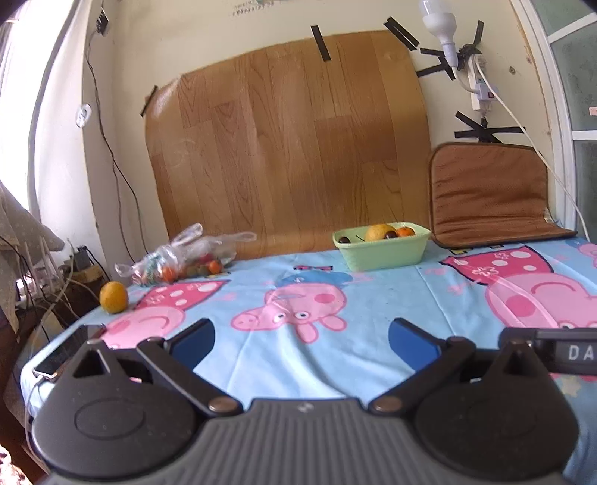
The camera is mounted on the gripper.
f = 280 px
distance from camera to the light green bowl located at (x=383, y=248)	45.2 centimeters
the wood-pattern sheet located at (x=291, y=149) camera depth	64.4 centimeters
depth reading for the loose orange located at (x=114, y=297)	44.8 centimeters
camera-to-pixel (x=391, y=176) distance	63.2 centimeters
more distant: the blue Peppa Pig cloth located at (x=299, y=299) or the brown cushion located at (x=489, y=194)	the brown cushion
